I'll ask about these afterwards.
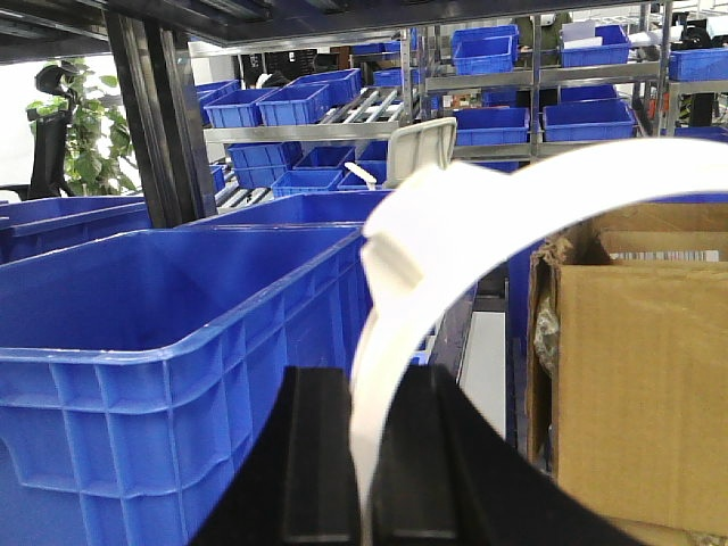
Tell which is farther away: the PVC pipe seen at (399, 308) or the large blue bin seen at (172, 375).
the large blue bin
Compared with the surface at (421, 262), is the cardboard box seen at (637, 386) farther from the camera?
yep
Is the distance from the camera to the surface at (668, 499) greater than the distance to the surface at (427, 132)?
nope
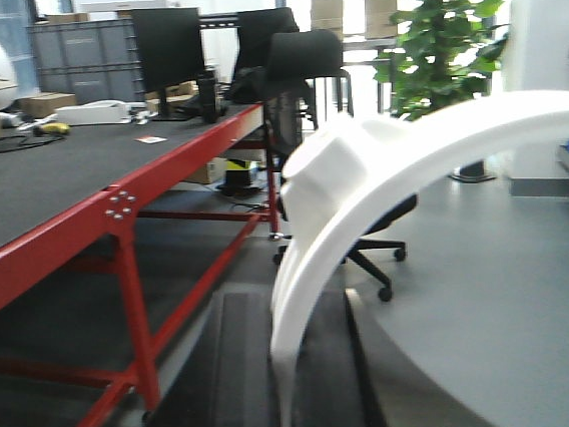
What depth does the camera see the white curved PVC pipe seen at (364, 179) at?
roughly 8.6 centimeters
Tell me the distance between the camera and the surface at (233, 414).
roughly 7.6 centimeters
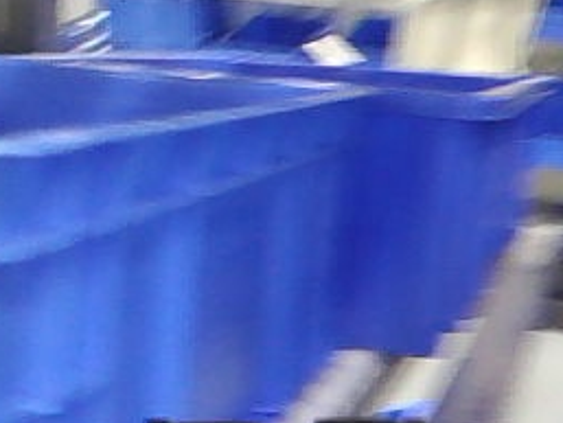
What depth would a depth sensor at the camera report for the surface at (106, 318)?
roughly 33.2 centimeters
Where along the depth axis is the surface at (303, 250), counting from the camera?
roughly 55.5 centimeters
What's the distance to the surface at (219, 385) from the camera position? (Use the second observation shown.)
roughly 8.2 centimeters
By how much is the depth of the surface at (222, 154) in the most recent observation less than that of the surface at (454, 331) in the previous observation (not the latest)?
142.7 centimeters
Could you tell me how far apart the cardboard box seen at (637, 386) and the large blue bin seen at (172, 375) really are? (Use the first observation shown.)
roughly 25.9 centimeters
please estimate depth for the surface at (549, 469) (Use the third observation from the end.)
roughly 40.1 centimeters
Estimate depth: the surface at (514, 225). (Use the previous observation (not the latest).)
roughly 257.5 centimeters
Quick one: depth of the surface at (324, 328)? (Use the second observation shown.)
roughly 9.5 centimeters
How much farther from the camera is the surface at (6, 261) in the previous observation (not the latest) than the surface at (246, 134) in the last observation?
57.9 centimeters
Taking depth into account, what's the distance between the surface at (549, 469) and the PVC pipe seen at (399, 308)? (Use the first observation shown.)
roughly 36.0 centimeters
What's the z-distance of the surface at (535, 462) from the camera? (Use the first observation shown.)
roughly 45.2 centimeters
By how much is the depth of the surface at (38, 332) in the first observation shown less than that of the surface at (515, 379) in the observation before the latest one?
100.5 centimeters
